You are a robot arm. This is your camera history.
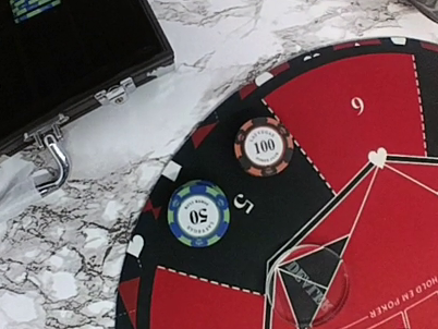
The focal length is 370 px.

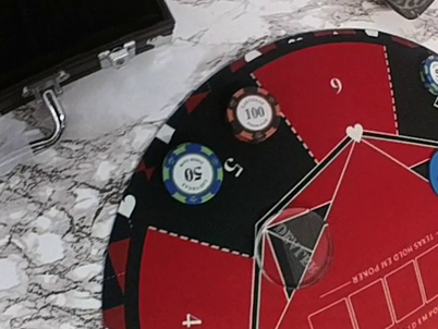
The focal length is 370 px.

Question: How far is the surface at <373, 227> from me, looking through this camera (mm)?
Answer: 281 millimetres.

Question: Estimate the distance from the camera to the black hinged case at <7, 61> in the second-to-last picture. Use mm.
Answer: The black hinged case at <7, 61> in the second-to-last picture sits about 251 millimetres away.

